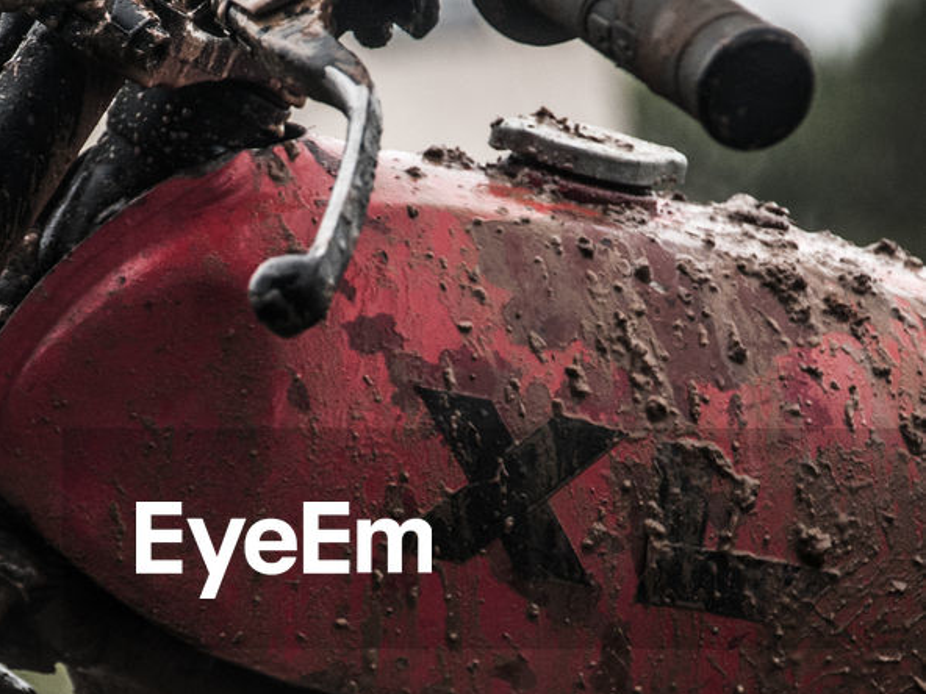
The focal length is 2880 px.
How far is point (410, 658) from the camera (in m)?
0.913
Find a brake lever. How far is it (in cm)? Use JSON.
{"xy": [327, 66], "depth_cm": 76.7}
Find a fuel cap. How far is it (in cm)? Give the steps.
Position in the image: (588, 152)
Edges: (491, 128), (684, 174)
Span in the image = √((684 − 491)² + (174 − 128)²) = 198 px
True span ≈ 6.8 cm
Depth = focal length × true span ÷ span in the image = 2880 × 6.8 ÷ 198 = 98.9 cm
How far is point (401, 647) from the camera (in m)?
0.913
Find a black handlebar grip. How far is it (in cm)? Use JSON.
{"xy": [628, 0], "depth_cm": 72.7}
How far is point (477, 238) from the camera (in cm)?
93.5
